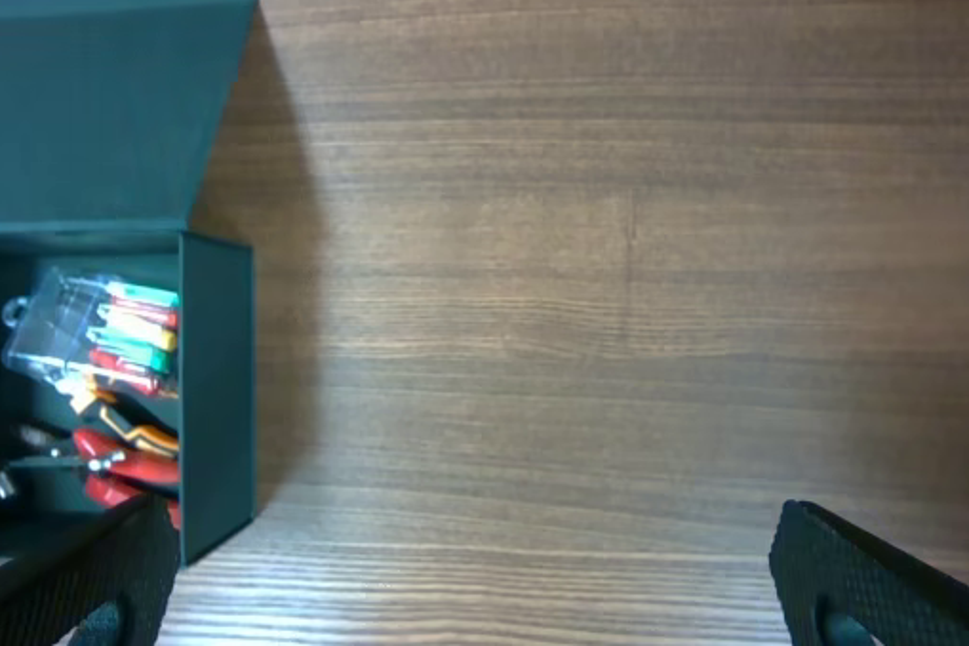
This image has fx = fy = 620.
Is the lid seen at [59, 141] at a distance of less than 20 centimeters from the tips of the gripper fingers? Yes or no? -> no
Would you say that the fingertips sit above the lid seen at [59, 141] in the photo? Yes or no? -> no
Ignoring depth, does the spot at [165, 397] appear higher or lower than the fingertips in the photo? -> higher
